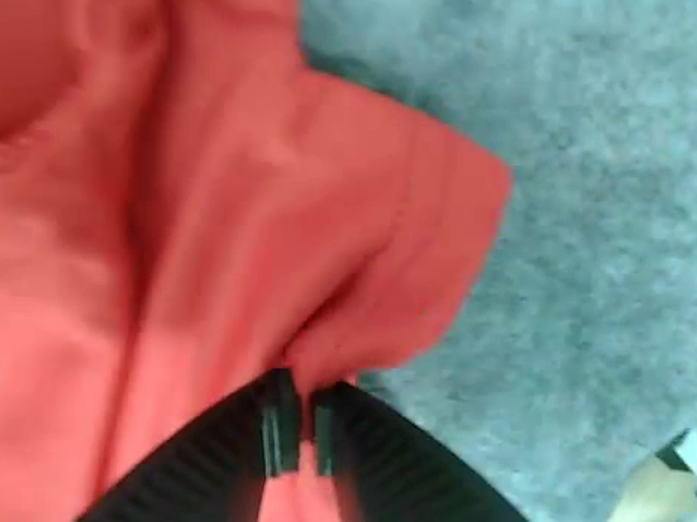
<question>What distance separates the spot at (475, 281) from the camera?
[A] 11 inches [B] 5 inches</question>
<answer>B</answer>
<question>Tell me the distance from the camera to the spot at (608, 443).
[A] 4 inches [B] 6 inches</question>
<answer>B</answer>
<question>For this image, is the camera closer to the spot at (112, 166) or not, when compared with the spot at (520, 384)?
[A] No [B] Yes</question>
<answer>B</answer>
